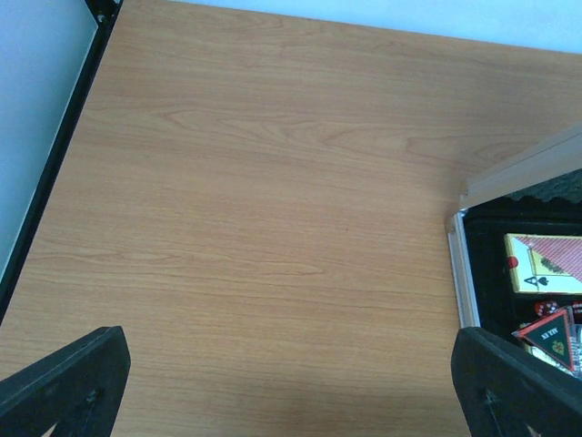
**For someone facing the lens head-on, which arm, left or right, would have to reach across their body to touch the triangle at (550, 332)?**
right

**Answer true or false: in the wrist camera view, the gripper is to the left of the pink deck at (546, 265).**
true

**For a narrow frame that holds only half the photo, right or left, which half should go in so the triangle at (550, 332) is included?**
right

